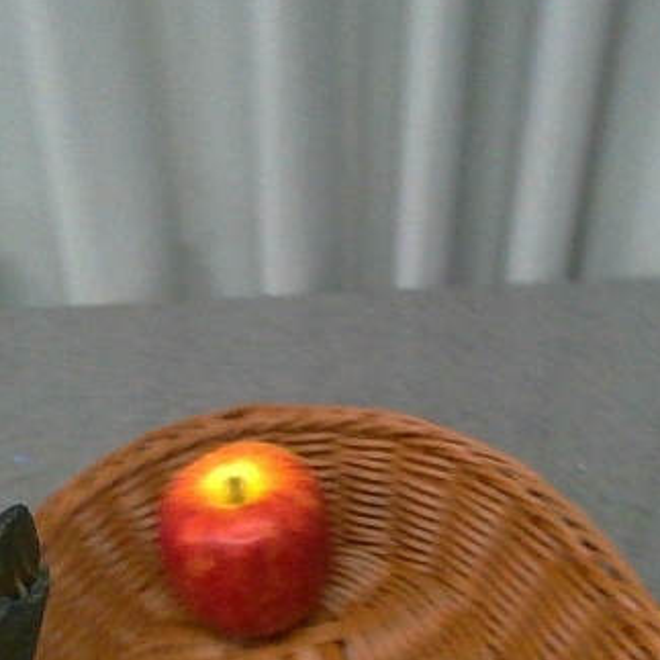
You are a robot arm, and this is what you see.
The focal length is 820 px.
[request] Is a rightward sweep from the image centre the one that risks meeting the apple basket at pixel (481, 620)?
[A] no
[B] yes
[reply] [B]
[request] Would a gripper starting at the right edge of the image have less or more risk of hitting the apple basket at pixel (481, 620) than one at the left edge?
[A] less
[B] more
[reply] [B]
